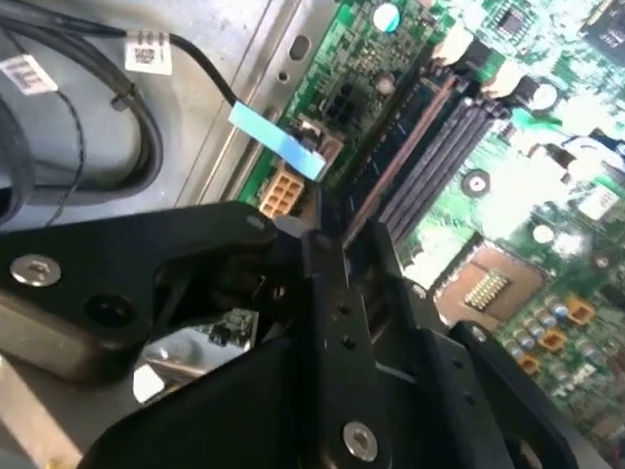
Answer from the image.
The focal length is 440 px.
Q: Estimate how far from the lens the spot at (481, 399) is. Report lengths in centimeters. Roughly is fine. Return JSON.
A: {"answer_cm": 8}
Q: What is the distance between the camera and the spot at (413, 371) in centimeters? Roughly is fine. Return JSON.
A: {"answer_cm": 9}
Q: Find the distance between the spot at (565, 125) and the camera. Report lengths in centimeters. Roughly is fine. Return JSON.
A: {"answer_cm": 16}
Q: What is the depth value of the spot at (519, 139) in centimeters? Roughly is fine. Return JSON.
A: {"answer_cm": 17}
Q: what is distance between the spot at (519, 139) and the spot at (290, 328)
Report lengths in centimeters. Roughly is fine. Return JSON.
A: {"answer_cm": 12}
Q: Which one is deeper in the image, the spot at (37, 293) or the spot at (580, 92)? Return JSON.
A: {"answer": "spot at (580, 92)"}
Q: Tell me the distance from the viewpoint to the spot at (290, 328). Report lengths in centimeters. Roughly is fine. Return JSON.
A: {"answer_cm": 10}
